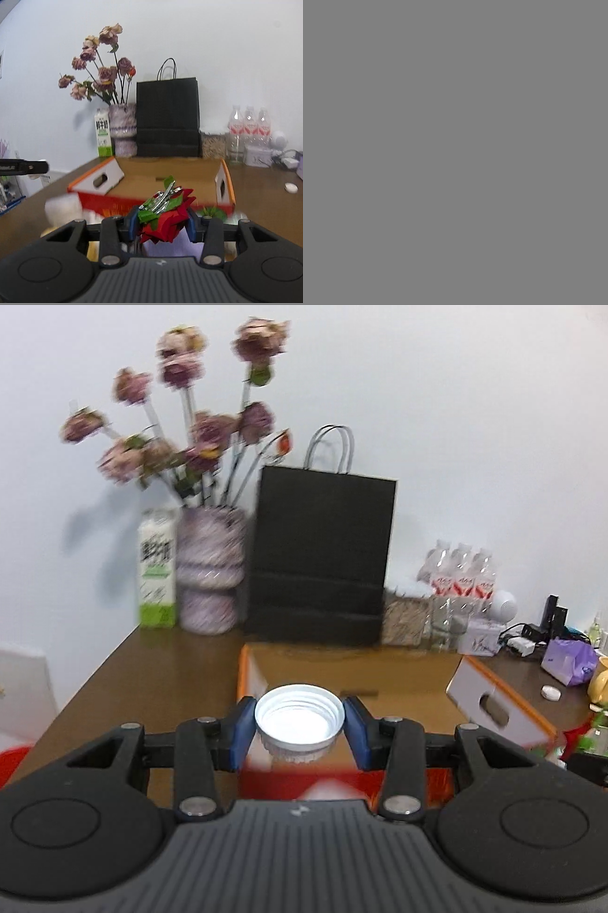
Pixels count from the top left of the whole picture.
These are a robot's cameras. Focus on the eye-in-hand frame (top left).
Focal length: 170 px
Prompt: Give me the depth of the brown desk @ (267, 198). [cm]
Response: The depth is 35.1 cm.

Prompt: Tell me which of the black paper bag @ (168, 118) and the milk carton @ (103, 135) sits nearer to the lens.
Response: That's the black paper bag.

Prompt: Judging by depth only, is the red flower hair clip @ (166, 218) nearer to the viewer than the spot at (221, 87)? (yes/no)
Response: Yes

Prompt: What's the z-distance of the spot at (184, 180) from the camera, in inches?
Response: Around 19.2 in.

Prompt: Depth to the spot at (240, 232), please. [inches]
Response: Roughly 2.9 in.

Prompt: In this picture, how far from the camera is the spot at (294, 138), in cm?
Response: I'd estimate 59.0 cm.

